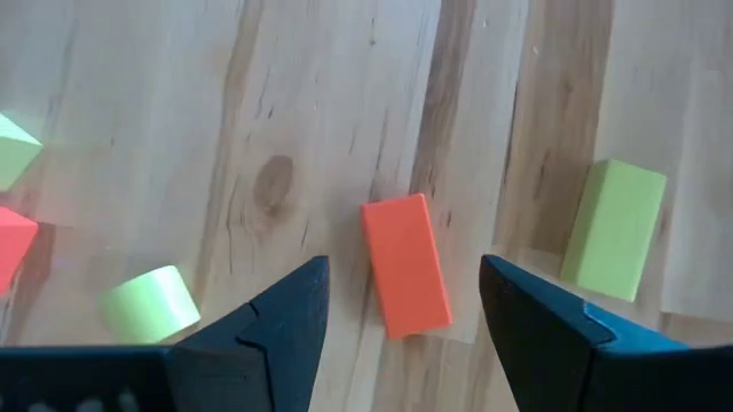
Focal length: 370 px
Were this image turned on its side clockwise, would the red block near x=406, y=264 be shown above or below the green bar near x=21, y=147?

below

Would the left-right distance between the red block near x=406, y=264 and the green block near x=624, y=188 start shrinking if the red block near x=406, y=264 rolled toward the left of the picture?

no

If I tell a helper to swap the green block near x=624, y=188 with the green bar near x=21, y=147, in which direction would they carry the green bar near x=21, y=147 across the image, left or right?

right

